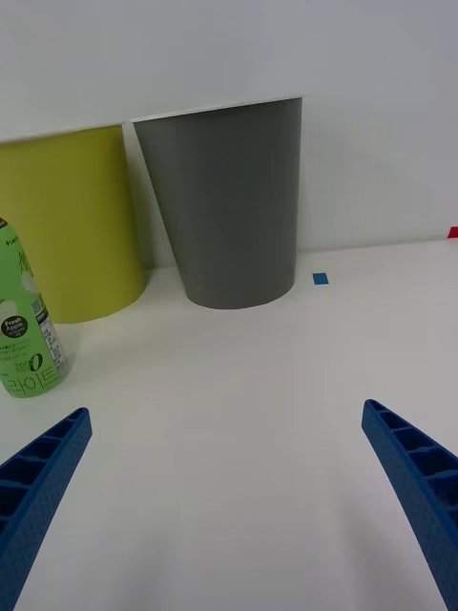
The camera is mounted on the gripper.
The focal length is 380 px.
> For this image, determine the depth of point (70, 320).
Roughly 0.494 m
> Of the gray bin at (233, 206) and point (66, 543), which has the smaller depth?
Point (66, 543)
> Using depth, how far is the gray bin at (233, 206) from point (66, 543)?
Roughly 0.327 m
